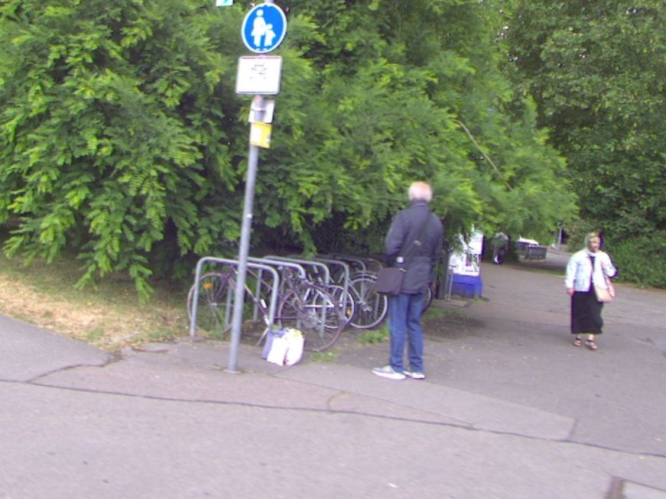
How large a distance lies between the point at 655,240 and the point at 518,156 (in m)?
16.7

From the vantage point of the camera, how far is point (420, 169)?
9727 mm

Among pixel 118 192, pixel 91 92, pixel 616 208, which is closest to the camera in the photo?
pixel 91 92

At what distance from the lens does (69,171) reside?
7.67 m

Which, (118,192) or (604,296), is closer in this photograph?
(118,192)

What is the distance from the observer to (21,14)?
8.51 m

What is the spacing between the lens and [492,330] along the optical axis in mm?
12048

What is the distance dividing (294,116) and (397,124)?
1.87 m

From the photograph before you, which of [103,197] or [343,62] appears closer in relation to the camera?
[103,197]

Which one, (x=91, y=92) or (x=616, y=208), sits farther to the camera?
(x=616, y=208)

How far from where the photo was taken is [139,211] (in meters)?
7.53

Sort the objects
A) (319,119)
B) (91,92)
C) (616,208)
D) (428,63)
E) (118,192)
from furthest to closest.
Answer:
(616,208), (428,63), (319,119), (118,192), (91,92)

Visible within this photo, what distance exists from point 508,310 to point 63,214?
33.5 feet

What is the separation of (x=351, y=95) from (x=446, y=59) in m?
2.03

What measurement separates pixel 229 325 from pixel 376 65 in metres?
4.93

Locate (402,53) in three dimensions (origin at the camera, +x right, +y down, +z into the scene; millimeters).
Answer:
(996, -2789, 11276)

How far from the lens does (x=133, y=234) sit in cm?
802

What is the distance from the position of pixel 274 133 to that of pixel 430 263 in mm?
2956

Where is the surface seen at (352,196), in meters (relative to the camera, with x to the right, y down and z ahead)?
(0.21, -0.60, 9.00)

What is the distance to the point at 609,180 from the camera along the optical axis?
90.5 ft

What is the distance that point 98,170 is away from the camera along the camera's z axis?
779 centimetres

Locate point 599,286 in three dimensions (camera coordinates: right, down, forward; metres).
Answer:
(3.66, 0.48, 11.37)

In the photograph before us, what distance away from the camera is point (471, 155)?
1140 cm
